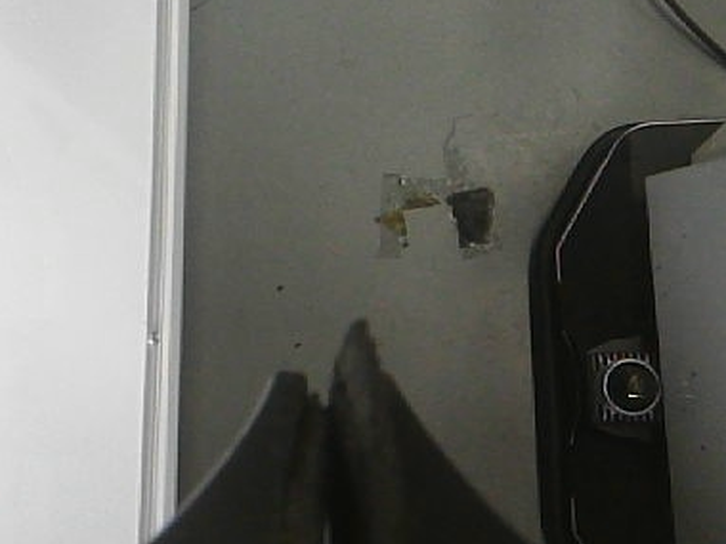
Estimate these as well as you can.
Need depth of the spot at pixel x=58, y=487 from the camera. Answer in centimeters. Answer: 34.3
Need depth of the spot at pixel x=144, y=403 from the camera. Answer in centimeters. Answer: 37.8
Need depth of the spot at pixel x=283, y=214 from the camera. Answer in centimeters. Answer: 106.4
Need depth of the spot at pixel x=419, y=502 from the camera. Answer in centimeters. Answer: 8.4
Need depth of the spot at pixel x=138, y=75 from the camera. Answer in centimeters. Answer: 38.7
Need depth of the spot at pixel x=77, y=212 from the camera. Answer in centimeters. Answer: 35.8
